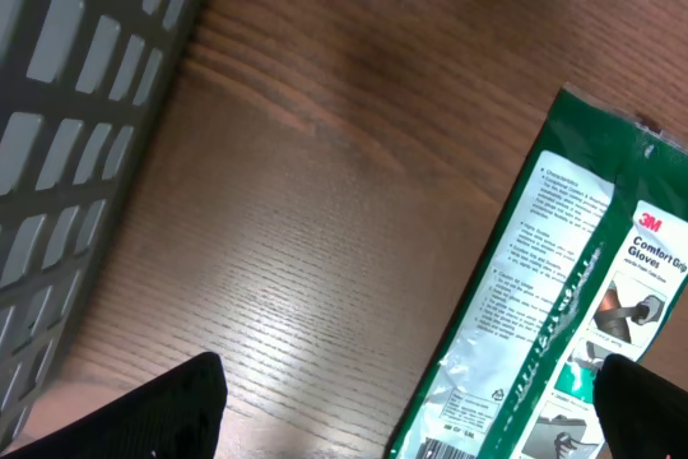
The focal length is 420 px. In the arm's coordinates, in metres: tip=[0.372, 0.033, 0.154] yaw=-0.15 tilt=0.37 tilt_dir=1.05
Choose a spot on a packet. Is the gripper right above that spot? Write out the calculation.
Packet: at (617, 205)
Going straight down, the gripper lands at: (368, 256)
Error right in the image: about 0.152 m
Error up in the image: about 0.033 m
Image right, in the arm's axes = (cos(yaw), sin(yaw)) = (cos(-0.15), sin(-0.15)) = (0.989, -0.149)
Image up, in the arm's axes = (-sin(yaw), cos(yaw)) = (0.149, 0.989)
Move = error right * image right + error up * image up = 0.152 * (0.989, -0.149) + 0.033 * (0.149, 0.989) = (0.155, 0.010) m
Goal = tip + move = (0.372, 0.033) + (0.155, 0.010) = (0.527, 0.043) m
Length of the move = sqrt(0.155^2 + 0.010^2) = 0.155 m
Lined up (within 0.02 m)? 0.155 >= 0.02, so no
